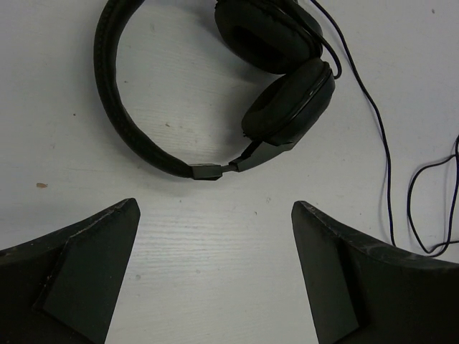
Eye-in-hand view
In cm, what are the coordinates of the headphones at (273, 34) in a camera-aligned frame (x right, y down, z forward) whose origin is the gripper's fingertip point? 4.2, -12.2, 6.1
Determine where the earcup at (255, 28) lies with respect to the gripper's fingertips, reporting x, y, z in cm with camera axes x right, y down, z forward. 2.9, -12.7, 6.1
